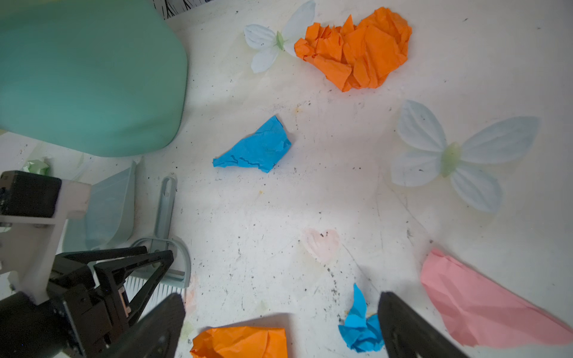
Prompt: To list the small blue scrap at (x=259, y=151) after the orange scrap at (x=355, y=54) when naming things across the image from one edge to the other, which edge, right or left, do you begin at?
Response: Right.

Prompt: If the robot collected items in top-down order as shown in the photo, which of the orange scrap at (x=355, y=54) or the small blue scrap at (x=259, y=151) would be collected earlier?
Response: The orange scrap.

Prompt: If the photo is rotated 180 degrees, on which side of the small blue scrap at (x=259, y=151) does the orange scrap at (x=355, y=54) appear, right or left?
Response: Left.

